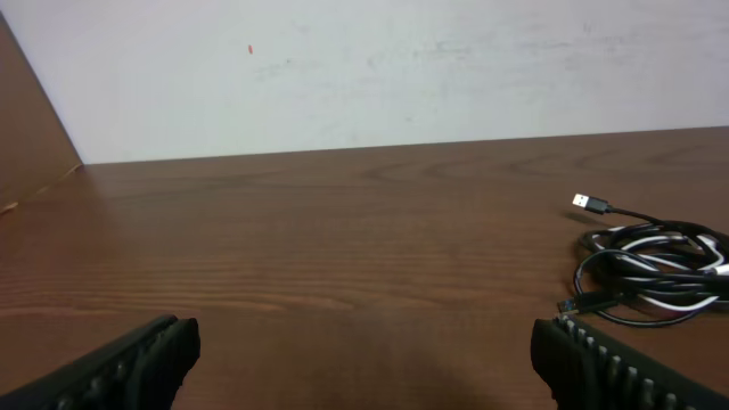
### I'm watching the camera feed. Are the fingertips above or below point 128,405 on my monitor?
above

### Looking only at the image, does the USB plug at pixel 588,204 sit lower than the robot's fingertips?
no

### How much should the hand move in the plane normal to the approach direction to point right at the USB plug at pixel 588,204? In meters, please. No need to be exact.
right by 0.22 m, then down by 0.09 m

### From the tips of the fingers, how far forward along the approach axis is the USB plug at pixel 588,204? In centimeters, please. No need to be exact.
26 cm

